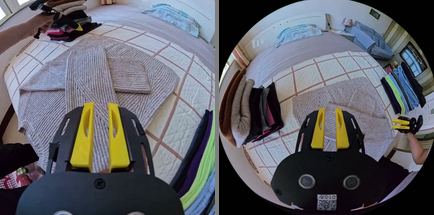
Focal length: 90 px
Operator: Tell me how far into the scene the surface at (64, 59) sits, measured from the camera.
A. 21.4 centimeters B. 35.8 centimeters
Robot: B. 35.8 centimeters
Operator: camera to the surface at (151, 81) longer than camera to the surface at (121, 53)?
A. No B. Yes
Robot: A. No
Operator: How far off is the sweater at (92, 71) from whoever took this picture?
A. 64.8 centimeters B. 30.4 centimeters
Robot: B. 30.4 centimeters
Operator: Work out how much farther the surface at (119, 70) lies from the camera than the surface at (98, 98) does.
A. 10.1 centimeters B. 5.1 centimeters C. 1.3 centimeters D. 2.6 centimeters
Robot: B. 5.1 centimeters
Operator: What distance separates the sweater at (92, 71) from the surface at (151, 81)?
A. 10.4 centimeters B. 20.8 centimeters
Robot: B. 20.8 centimeters
